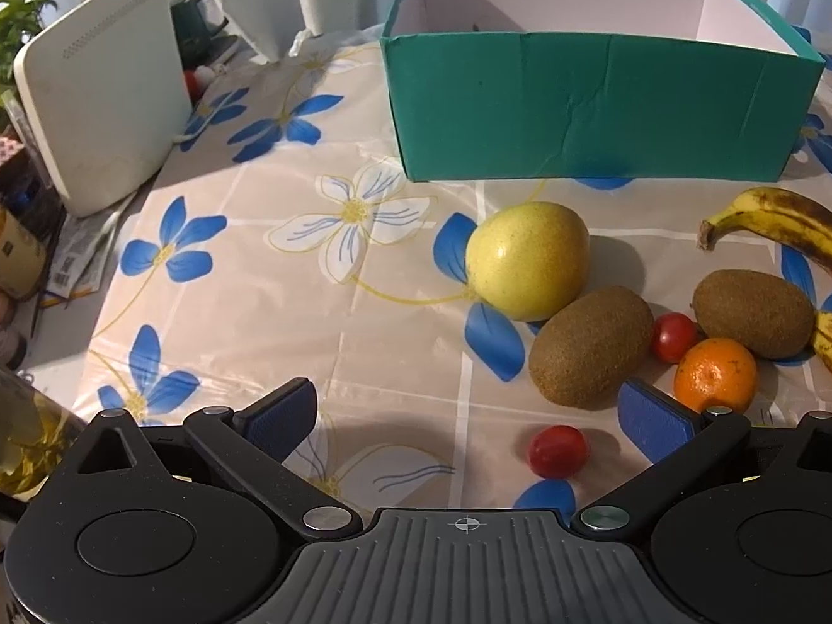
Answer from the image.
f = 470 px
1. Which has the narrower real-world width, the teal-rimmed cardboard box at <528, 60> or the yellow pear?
yellow pear
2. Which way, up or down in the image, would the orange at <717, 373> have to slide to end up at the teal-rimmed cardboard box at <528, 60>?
up
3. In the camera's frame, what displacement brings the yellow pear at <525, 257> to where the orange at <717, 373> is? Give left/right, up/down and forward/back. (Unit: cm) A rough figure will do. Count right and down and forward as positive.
[9, 5, -3]
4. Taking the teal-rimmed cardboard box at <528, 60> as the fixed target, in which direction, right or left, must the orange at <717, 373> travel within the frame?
left
